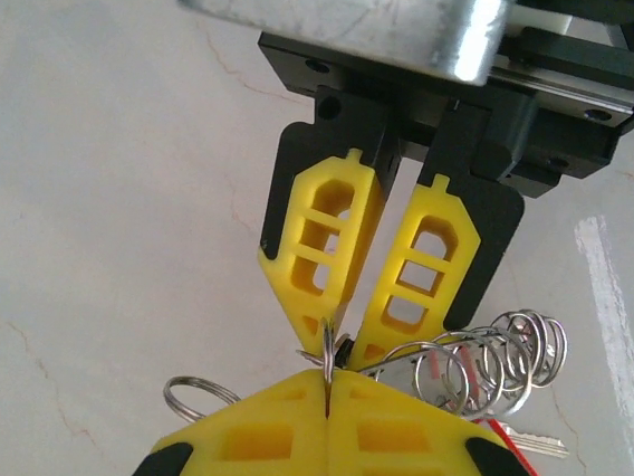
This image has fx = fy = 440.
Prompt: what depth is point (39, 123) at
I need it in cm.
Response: approximately 40.4 cm

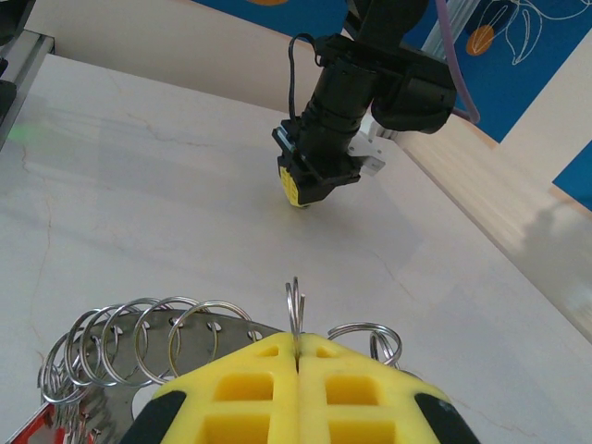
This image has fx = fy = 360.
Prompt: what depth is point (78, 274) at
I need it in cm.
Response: approximately 28.1 cm

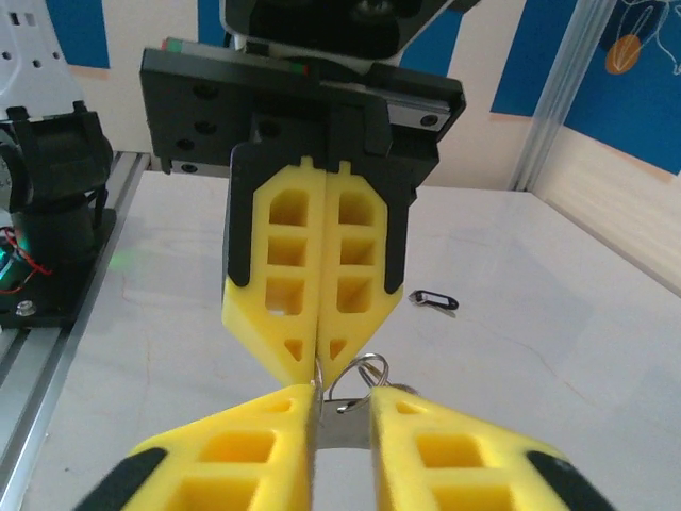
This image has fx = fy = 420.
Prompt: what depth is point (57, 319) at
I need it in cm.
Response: approximately 34.2 cm

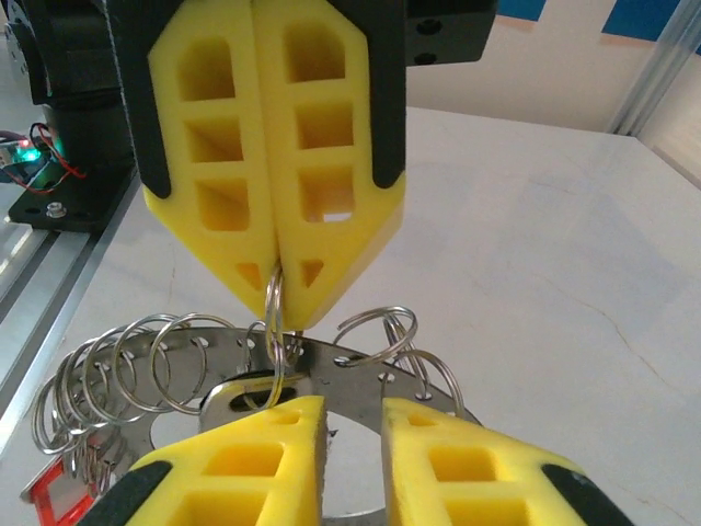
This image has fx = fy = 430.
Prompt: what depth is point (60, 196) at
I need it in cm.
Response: approximately 35.3 cm

